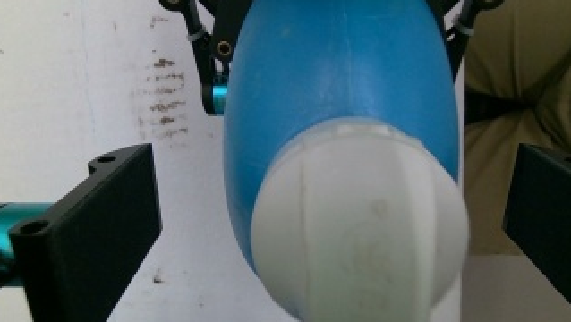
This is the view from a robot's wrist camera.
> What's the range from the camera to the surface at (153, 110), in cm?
Its depth is about 31.5cm.
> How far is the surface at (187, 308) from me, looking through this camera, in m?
It's roughly 0.335m from the lens.
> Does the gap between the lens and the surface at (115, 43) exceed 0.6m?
No.
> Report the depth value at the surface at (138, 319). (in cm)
It's 33.8cm away.
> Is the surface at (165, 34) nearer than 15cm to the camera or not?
No.
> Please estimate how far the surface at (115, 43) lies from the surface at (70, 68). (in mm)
roughly 42mm
